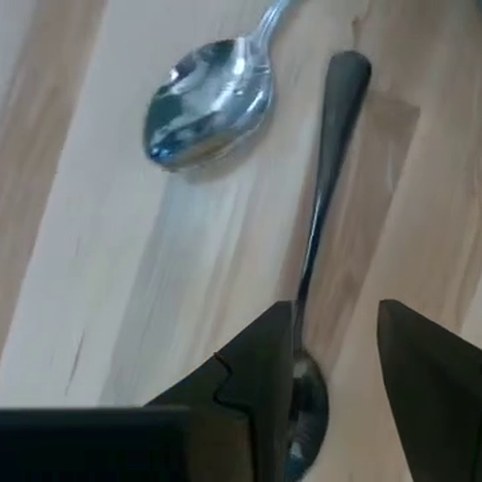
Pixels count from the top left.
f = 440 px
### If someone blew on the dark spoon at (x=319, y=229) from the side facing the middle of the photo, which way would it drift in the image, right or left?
right

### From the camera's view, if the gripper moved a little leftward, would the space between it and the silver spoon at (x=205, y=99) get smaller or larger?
smaller

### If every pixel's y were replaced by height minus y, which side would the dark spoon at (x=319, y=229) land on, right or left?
right

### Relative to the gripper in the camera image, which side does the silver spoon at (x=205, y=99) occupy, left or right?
left

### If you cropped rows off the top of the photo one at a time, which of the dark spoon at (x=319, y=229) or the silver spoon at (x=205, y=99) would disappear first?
the silver spoon

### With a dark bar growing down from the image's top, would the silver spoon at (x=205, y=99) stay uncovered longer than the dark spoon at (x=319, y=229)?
no

